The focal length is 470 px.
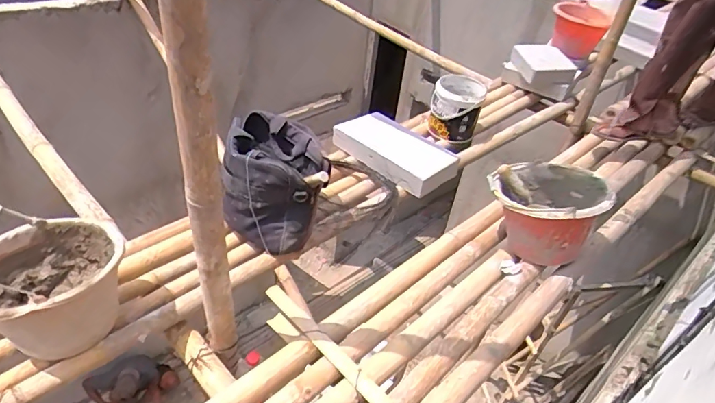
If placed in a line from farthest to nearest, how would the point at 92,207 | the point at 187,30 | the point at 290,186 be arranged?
1. the point at 92,207
2. the point at 290,186
3. the point at 187,30

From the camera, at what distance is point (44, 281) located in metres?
1.02

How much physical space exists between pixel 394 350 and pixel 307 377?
0.681 feet

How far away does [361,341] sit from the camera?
1.08 m

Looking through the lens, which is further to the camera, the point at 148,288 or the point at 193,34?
the point at 148,288

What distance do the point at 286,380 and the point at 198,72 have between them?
0.66 metres

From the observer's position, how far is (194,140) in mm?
718

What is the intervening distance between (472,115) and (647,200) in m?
0.68

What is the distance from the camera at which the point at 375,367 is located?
1025 millimetres

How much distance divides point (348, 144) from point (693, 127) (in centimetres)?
145.5

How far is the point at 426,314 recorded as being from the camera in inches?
46.34

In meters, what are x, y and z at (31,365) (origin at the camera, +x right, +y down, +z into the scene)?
(-0.667, 0.335, 0.967)

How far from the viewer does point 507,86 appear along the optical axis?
7.359 ft

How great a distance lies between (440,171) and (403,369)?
0.74 meters

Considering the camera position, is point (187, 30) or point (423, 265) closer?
point (187, 30)

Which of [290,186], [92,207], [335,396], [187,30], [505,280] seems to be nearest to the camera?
[187,30]

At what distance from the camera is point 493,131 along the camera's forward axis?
87.18 inches

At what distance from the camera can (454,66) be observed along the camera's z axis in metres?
2.53

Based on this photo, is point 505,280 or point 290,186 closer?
point 290,186

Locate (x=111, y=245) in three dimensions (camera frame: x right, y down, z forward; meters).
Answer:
(-0.537, 0.096, 1.032)

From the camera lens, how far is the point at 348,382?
0.99m

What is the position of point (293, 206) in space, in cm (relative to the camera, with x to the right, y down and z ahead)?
(-15.7, 1.3, 116.0)

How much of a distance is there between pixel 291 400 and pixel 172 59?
689mm
